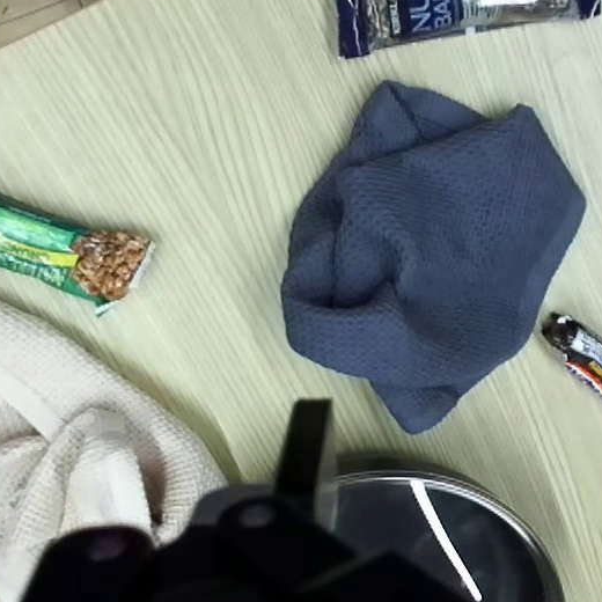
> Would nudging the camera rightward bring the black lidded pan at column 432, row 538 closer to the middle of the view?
yes
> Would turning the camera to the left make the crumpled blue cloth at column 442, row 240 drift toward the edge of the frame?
yes
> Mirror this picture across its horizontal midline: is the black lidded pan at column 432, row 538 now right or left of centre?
right
